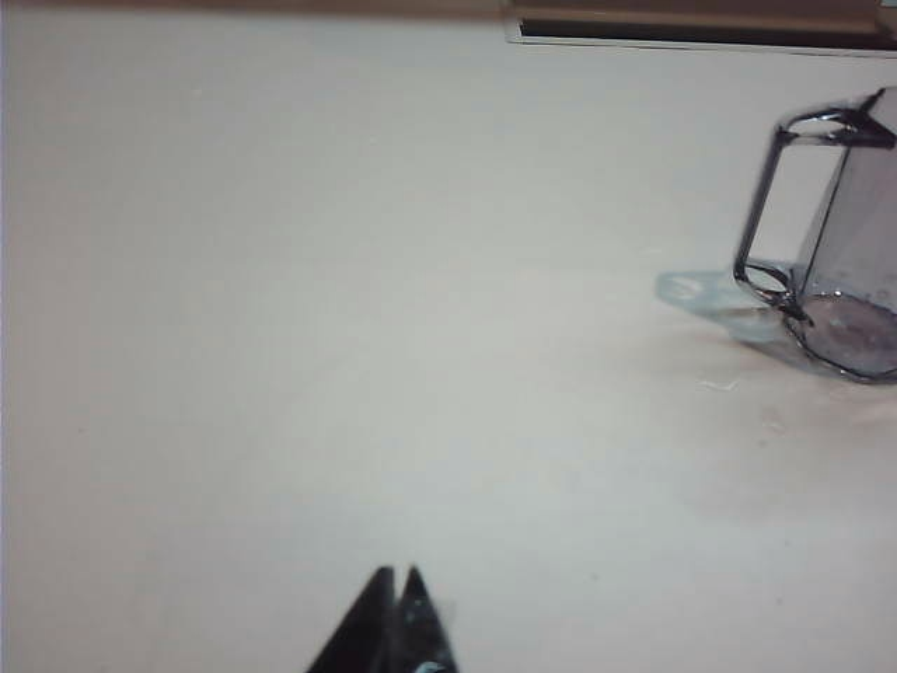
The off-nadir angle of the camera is 47 deg.
